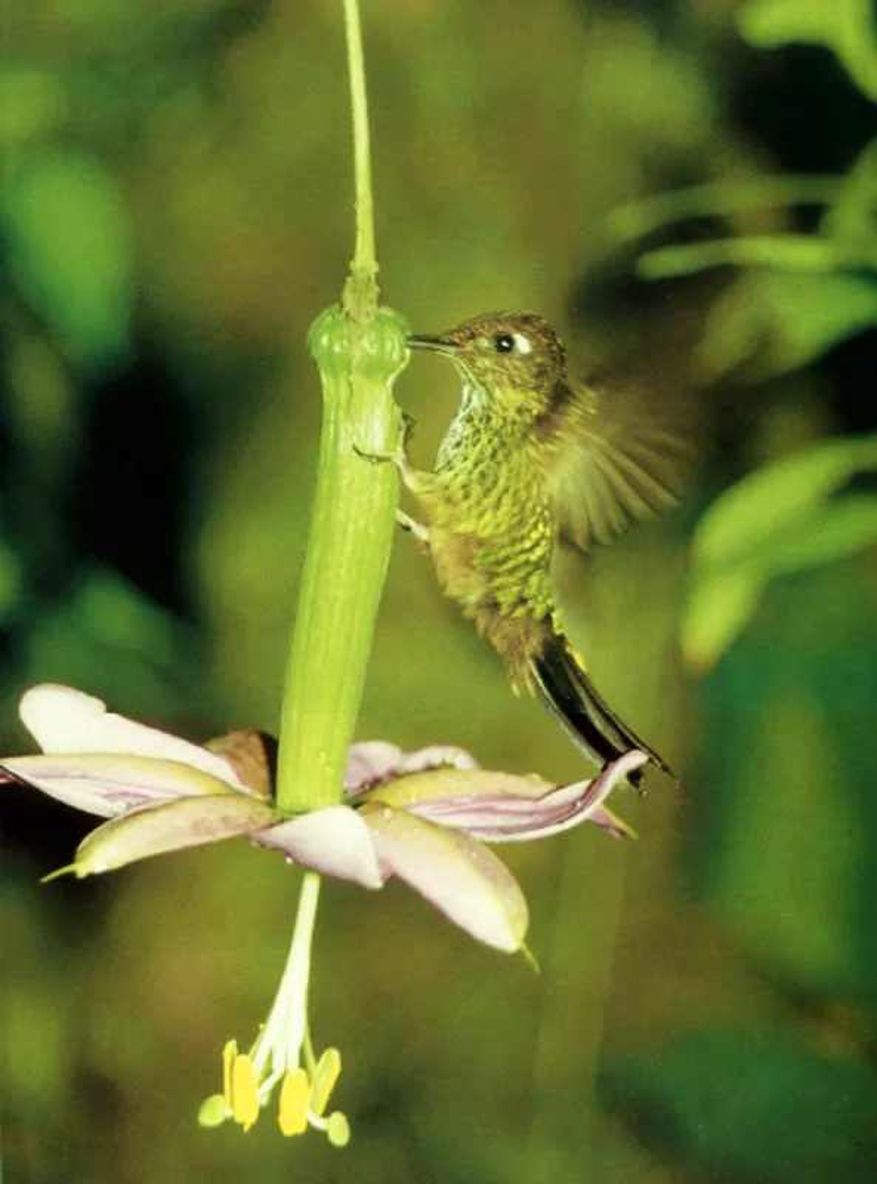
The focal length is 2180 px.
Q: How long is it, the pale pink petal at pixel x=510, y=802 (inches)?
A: 2.1
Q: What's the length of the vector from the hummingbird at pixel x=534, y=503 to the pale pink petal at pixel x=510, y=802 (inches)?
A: 4.0
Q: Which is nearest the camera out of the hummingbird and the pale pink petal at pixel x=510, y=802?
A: pale pink petal
